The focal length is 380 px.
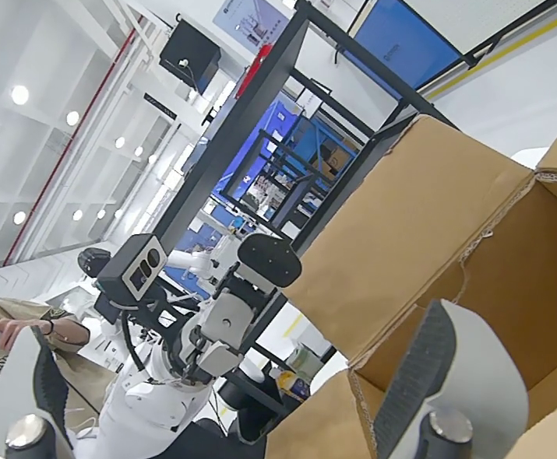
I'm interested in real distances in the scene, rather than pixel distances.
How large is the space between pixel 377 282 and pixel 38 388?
1.090 feet

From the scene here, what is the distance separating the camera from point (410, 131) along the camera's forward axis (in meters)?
0.389

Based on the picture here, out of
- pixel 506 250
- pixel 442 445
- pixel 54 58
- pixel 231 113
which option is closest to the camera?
pixel 442 445

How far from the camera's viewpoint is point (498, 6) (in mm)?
2945

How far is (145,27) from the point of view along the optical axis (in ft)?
17.012

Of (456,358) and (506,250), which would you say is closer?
(456,358)

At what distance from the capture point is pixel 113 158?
5613 millimetres

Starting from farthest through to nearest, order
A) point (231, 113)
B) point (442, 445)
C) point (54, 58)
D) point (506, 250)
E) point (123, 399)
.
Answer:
point (54, 58), point (231, 113), point (123, 399), point (506, 250), point (442, 445)

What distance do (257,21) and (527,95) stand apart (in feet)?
7.854

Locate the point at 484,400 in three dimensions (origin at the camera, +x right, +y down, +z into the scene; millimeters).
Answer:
(43, 36, 76)

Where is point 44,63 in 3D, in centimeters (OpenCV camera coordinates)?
(-291.0, -204.4, 464.9)

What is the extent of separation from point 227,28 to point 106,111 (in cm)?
258.8

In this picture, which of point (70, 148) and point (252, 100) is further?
point (70, 148)

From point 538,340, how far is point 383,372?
14.4 centimetres

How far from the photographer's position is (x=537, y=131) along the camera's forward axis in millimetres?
1922

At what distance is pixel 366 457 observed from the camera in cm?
24.6

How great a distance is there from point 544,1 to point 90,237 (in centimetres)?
593.5

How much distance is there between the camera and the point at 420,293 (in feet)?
1.147

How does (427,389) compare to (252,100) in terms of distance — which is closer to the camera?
(427,389)

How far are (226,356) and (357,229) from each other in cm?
19.5

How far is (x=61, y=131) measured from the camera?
5.365 metres

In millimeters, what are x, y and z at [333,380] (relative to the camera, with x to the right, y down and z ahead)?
(54, 154, 359)

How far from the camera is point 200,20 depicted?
364.3 cm
